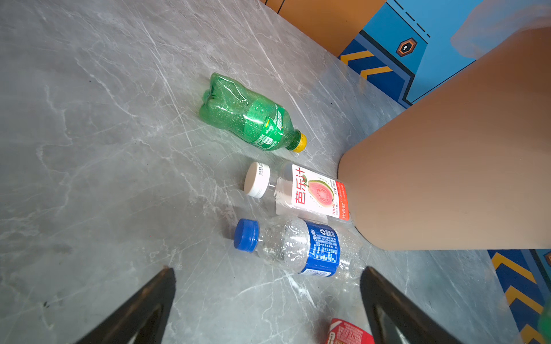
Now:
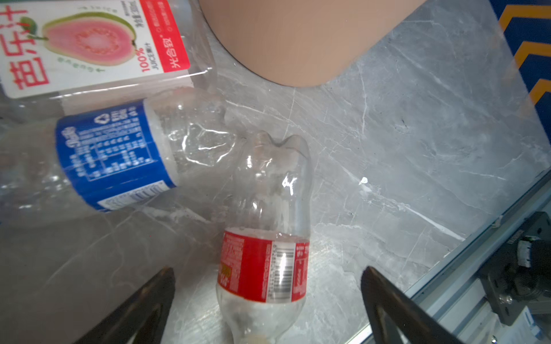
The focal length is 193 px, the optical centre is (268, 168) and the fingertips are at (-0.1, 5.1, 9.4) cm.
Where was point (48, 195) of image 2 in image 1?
[298, 256]
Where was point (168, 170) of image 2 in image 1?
[336, 269]
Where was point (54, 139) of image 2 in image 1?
[308, 233]
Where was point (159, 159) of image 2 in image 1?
[338, 263]
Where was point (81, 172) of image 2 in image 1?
[313, 253]
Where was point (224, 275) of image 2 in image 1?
out of view
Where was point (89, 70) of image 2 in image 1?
[317, 205]
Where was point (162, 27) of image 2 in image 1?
[342, 197]
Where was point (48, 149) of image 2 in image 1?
[307, 236]
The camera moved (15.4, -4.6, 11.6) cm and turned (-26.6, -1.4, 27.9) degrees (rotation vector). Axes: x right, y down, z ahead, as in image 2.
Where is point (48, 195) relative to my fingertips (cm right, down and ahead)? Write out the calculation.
Match in image 1: (298, 256)
Lens distortion: small
With the camera's turn undone = (298, 256) rotated by (26.6, 1.4, -27.9) degrees = (315, 141)
Parallax in x = 315 - 48 = 267 px
Pixels from centre = 315 - 268 = 47 px
Depth = (focal length × move right - pixels from centre × move ahead) / parallax = (193 × 15.4 - 47 × 11.6) / 267 = (2972.2 - 545.2) / 267 = 2427 / 267 = 9.1 cm
Right of the camera = (x - centre x) × depth / focal length = (48 - 268) × 9.1 / 193 = -10.4 cm
Down from the camera = (y - centre y) × depth / focal length = (195 - 168) × 9.1 / 193 = 1.3 cm
From the fingertips = (right, down, depth) - fingertips = (-10.4, 1.3, 9.1) - (-0.1, 5.1, 9.4) = (-10.3, -3.8, -0.3) cm
Would closing now pinch that exact spot? no
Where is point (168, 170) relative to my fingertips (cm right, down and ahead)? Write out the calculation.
Match in image 1: (336, 269)
Lens distortion: small
With the camera's turn undone = (336, 269) rotated by (26.6, 1.4, -27.9) degrees = (352, 135)
Parallax in x = 352 - 168 = 184 px
Pixels from centre = 352 - 268 = 84 px
Depth = (focal length × move right - pixels from centre × move ahead) / parallax = (193 × 15.4 - 84 × 11.6) / 184 = (2972.2 - 974.4) / 184 = 1997.8 / 184 = 10.9 cm
Right of the camera = (x - centre x) × depth / focal length = (168 - 268) × 10.9 / 193 = -5.6 cm
Down from the camera = (y - centre y) × depth / focal length = (170 - 168) × 10.9 / 193 = 0.1 cm
From the fingertips = (right, down, depth) - fingertips = (-5.6, 0.1, 10.9) - (-0.1, 5.1, 9.4) = (-5.5, -5.0, 1.5) cm
Would closing now pinch that exact spot? no
